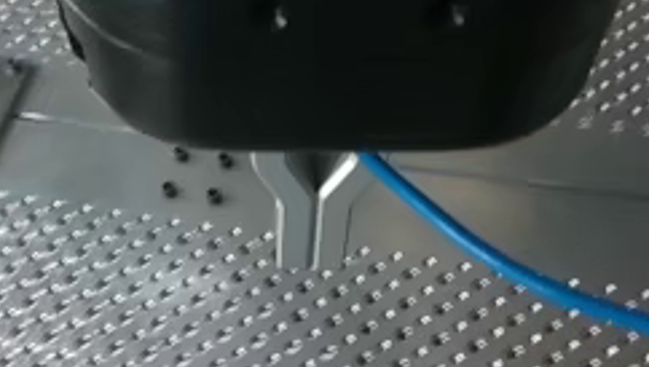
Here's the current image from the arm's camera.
(1) The surface at (556, 245) is how far from the camera?
Solution: 50.1cm.
(2) Which is nearer in depth, the surface at (49, 263) or the surface at (612, 65)?
Solution: The surface at (49, 263).
(3) how far away is the surface at (492, 320) from the surface at (49, 263)
Solution: 26.6cm.
(4) What's the depth to the surface at (492, 320)?
Solution: 47.1cm.
(5) Camera-to-surface at (22, 212) range?
Solution: 51.1cm.
(6) Please report the distance between the lens and the surface at (9, 320).
Solution: 46.6cm.
(7) Please report the distance between the lens and the surface at (470, 296).
Solution: 48.0cm.
(8) How far off is the surface at (9, 320) from the surface at (556, 245)?
Solution: 32.9cm.
